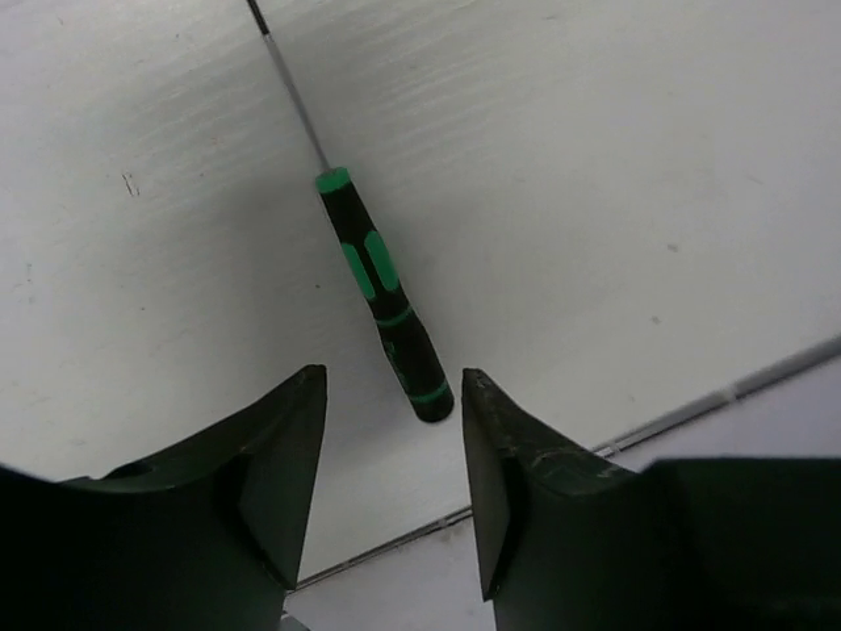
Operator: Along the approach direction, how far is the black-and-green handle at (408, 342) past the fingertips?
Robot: 0.023 m.
